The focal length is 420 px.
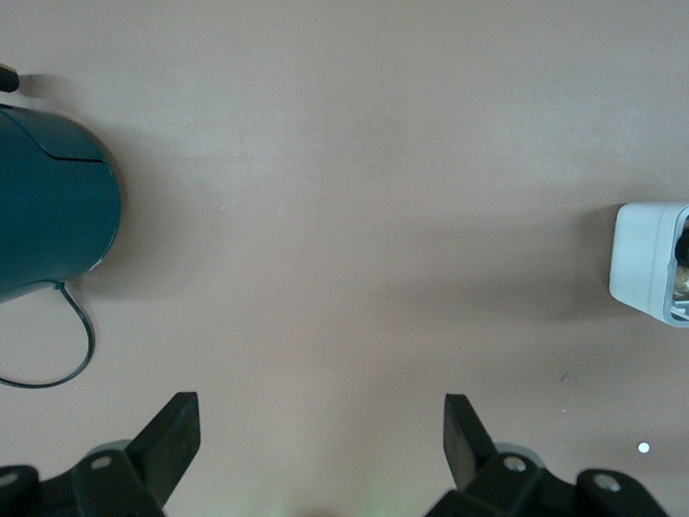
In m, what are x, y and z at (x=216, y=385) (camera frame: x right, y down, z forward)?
(-0.200, 0.186, 0.634)

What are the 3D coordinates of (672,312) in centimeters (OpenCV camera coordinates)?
(38.9, 6.0, 49.6)

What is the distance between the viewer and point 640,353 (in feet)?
2.086

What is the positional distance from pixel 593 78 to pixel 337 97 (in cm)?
34.8

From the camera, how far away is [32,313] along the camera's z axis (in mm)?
609

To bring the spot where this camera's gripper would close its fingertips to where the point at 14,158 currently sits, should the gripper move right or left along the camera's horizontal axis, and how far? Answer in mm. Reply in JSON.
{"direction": "left", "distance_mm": 313}

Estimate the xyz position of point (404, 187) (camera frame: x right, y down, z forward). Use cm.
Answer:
(7.9, -10.5, 58.3)

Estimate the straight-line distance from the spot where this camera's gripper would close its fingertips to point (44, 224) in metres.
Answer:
0.415

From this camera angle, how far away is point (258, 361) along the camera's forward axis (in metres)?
0.628

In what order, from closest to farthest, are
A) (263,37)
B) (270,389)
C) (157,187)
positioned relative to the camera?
(263,37) < (157,187) < (270,389)

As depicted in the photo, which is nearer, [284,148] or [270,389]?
[284,148]

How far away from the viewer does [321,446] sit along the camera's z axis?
2.153 ft

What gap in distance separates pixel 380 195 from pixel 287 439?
0.403 metres

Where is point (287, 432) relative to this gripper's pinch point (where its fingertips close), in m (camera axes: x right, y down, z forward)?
(-0.083, 0.202, 0.486)

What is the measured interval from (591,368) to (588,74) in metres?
0.428

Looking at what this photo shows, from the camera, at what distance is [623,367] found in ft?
2.098

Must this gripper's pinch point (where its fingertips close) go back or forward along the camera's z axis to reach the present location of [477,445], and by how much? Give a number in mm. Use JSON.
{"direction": "back", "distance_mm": 47}

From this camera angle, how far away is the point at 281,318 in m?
0.616

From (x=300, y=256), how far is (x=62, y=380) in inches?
16.20

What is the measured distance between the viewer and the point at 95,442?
0.650 m

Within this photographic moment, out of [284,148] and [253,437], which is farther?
[253,437]

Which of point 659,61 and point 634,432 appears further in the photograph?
point 634,432

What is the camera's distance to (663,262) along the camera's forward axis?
49.8cm

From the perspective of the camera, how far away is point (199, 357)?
62.6 cm

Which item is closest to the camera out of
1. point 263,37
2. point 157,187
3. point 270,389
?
point 263,37

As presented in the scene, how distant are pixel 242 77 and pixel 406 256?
1.086ft

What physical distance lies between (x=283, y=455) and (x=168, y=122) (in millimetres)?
524
